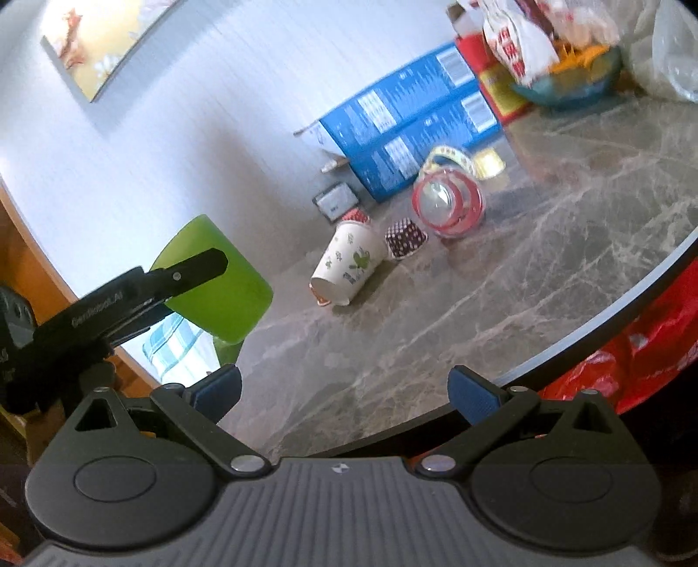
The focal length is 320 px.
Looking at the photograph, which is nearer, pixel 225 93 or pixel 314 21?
pixel 314 21

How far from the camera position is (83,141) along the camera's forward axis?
775mm

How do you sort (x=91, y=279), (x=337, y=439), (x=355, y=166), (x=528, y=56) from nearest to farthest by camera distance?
(x=337, y=439), (x=528, y=56), (x=355, y=166), (x=91, y=279)

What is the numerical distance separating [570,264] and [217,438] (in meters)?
0.241

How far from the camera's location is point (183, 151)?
827 mm

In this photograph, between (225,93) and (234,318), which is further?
(225,93)

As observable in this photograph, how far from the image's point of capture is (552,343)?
16.5 cm

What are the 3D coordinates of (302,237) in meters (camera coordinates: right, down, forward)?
(-0.107, -0.136, 0.844)

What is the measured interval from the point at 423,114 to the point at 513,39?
0.786ft

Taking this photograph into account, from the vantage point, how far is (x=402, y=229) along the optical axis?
37.2 centimetres

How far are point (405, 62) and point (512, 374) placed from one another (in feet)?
2.819

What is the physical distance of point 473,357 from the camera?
7.97 inches

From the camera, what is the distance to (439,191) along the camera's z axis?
31.9cm

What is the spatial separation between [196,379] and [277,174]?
2.386 ft

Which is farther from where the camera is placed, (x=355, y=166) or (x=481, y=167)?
(x=355, y=166)

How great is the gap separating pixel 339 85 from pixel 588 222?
0.761 meters

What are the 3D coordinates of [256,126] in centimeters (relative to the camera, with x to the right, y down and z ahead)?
(-24.2, -45.4, 80.2)

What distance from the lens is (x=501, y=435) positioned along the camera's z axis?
64 mm

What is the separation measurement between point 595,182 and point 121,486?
375 millimetres

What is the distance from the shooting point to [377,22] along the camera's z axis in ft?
2.156

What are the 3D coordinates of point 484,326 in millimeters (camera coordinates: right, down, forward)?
(100, 26, 216)

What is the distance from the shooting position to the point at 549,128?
39.7 cm

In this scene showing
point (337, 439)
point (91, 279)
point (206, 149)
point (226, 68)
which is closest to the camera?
point (337, 439)
